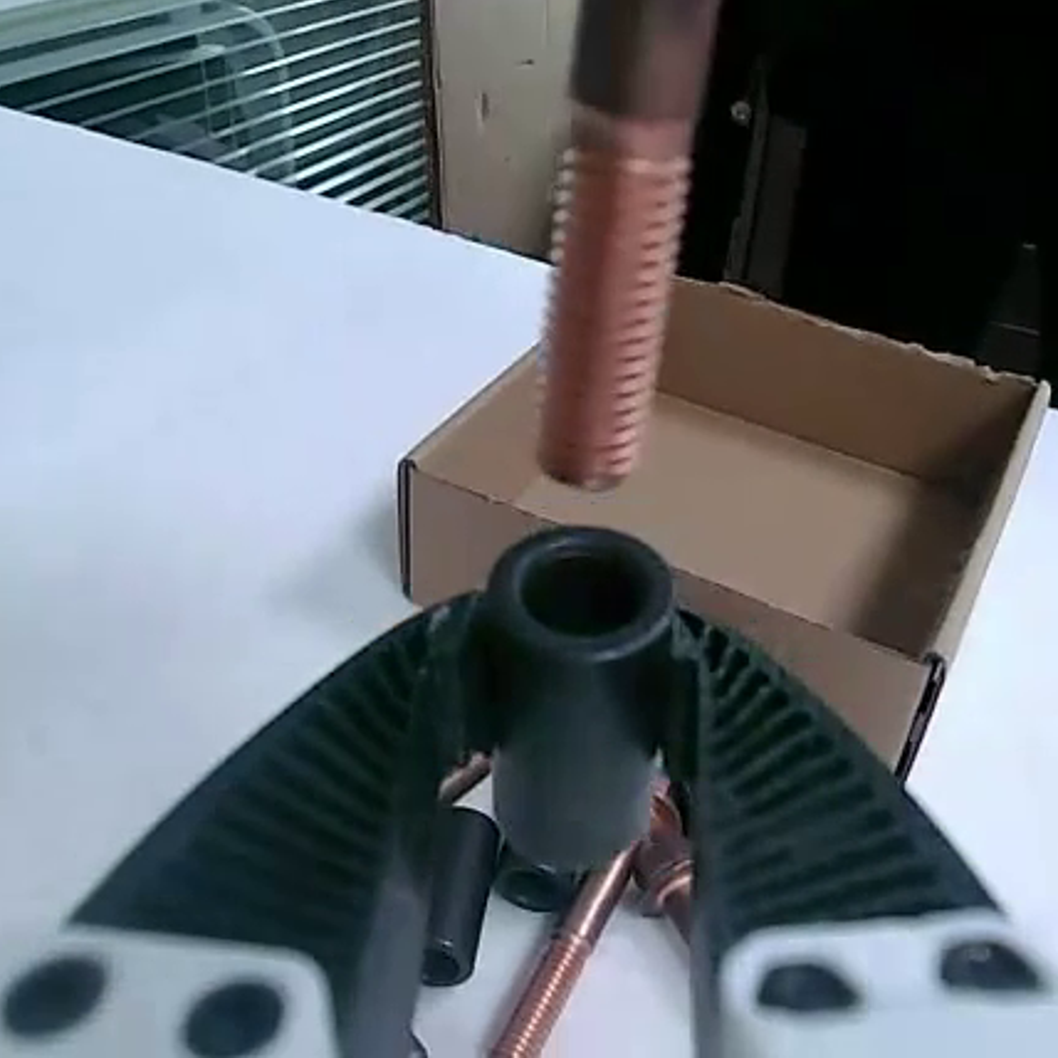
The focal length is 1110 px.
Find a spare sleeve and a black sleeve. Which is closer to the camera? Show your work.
Spare sleeve: pixel (451, 923), depth ≈ 23.5 cm
Black sleeve: pixel (577, 747), depth ≈ 12.3 cm
Depths: 12.3 < 23.5
Answer: black sleeve
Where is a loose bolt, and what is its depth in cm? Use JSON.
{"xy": [550, 992], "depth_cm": 23.3}
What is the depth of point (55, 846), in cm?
25.8
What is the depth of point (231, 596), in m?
0.329
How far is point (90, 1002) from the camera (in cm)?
7.2
